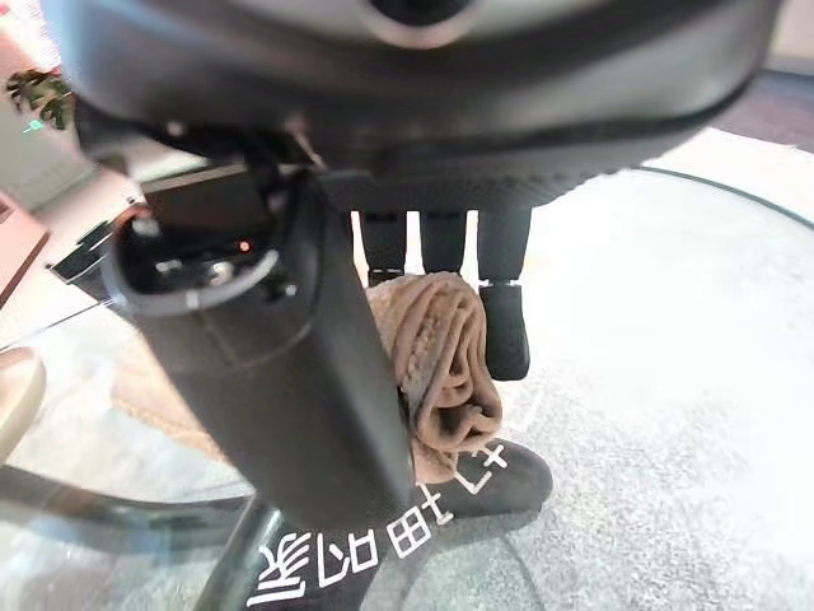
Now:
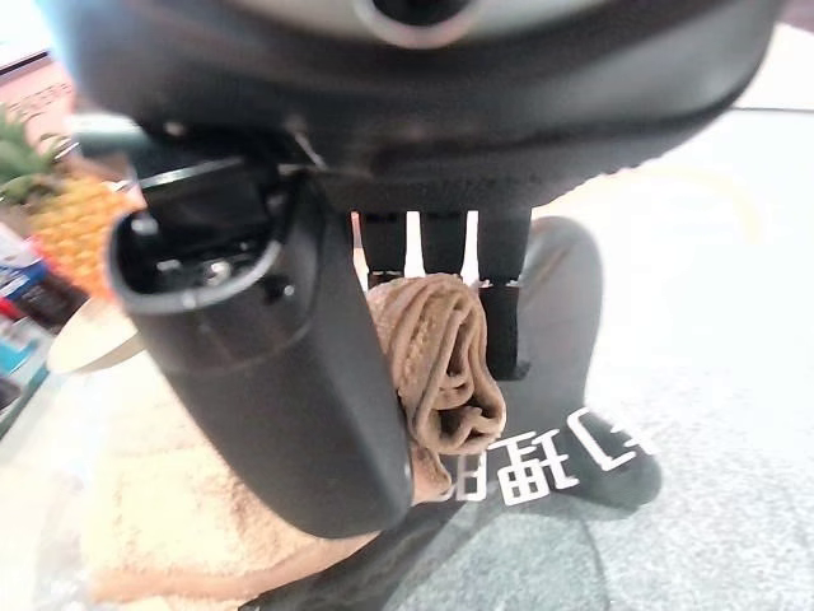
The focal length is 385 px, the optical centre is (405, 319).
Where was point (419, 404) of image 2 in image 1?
moved
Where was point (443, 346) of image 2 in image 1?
moved
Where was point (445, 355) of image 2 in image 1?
moved
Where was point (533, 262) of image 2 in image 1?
hidden
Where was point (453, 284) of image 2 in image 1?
moved
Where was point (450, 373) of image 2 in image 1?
moved
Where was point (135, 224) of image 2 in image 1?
on the gripper
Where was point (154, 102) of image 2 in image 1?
on the gripper
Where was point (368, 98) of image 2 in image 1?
on the gripper
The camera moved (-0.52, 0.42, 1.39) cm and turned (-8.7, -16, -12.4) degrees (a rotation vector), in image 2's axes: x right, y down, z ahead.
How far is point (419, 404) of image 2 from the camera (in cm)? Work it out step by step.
Match in image 1: it moved, so can't triangulate
Estimated depth ≈ 9.3 cm
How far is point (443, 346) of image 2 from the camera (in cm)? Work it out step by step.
Match in image 1: it moved, so can't triangulate
Estimated depth ≈ 9.4 cm
